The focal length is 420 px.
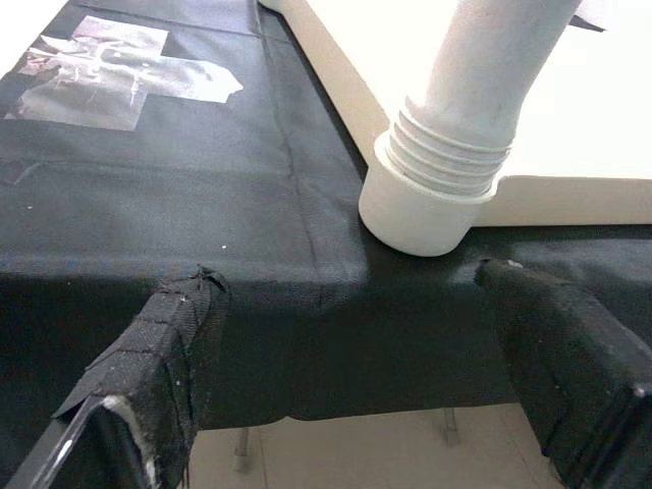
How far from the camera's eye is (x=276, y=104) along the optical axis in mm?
274

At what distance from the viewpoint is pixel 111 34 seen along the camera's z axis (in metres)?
0.293

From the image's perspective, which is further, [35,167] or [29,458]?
[35,167]

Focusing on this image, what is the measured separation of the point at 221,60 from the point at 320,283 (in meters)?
0.215

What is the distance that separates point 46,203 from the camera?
0.551ft

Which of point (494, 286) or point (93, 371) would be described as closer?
point (93, 371)

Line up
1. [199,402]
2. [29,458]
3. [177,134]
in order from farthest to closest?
[177,134] > [199,402] > [29,458]

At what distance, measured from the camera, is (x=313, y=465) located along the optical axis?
2.544 ft

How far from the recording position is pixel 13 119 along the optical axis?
0.201 metres

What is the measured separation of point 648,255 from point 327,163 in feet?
0.637

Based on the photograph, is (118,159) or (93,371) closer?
(93,371)

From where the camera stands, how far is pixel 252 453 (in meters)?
0.771

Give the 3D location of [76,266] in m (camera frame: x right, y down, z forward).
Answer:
(-0.092, 0.008, 0.150)

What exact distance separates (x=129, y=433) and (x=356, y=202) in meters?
0.169

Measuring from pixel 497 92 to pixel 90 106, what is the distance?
0.207m

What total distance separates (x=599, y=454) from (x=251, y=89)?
0.900 ft

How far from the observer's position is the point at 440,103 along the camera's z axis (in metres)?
0.147

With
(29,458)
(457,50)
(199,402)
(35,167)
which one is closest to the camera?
(29,458)

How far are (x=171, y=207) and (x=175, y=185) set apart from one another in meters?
0.016

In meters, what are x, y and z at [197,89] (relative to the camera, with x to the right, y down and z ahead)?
(-0.084, -0.101, 0.263)

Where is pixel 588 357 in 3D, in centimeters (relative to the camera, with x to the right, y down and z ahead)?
(4.2, 1.8, 6.6)

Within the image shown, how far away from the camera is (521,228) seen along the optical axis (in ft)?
0.753

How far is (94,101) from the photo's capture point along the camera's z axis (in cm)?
22.8
